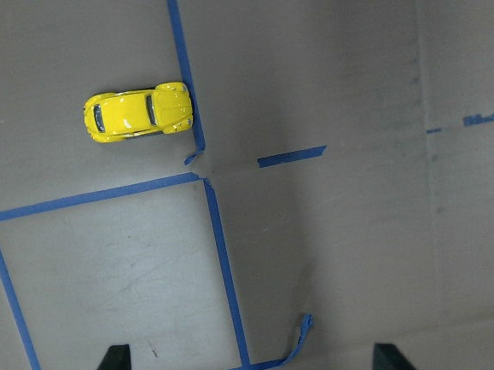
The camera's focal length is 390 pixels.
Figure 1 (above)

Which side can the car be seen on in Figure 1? Left.
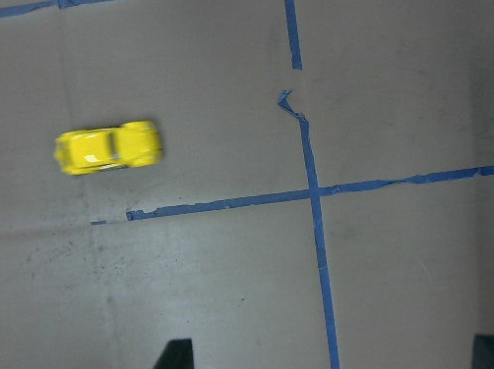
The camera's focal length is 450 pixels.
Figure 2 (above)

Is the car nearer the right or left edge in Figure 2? Left.
